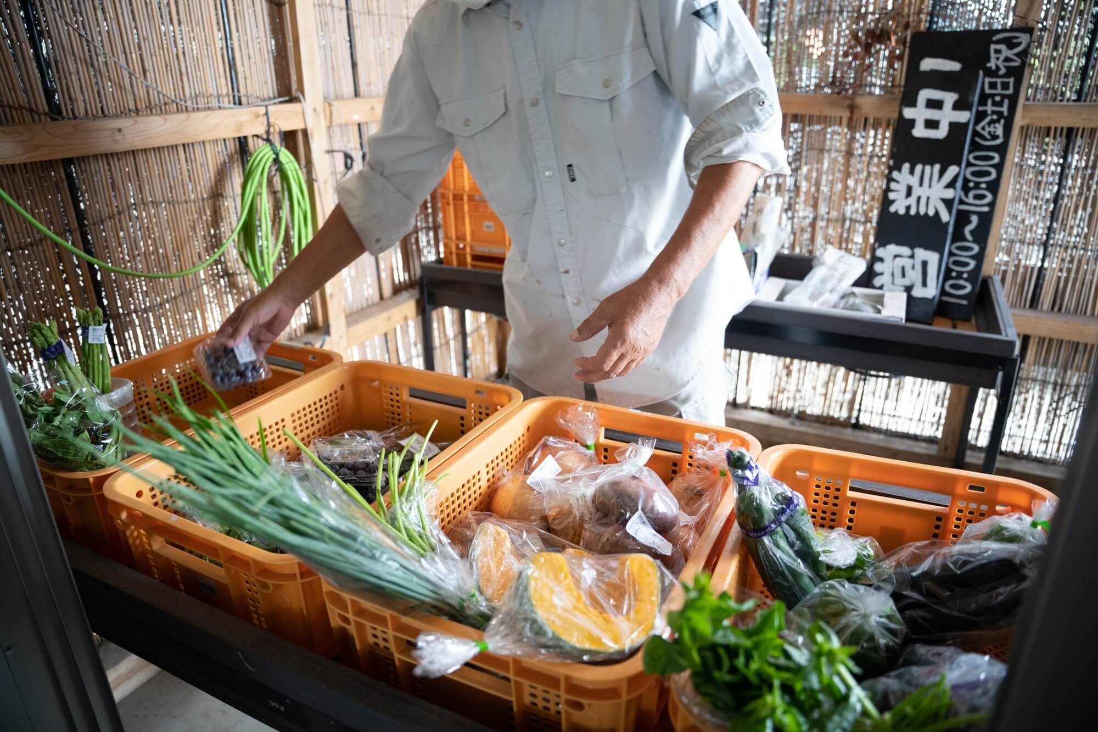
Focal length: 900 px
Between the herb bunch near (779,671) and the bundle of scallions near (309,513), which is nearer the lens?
the herb bunch
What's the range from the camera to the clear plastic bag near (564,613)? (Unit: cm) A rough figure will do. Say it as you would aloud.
ninety centimetres
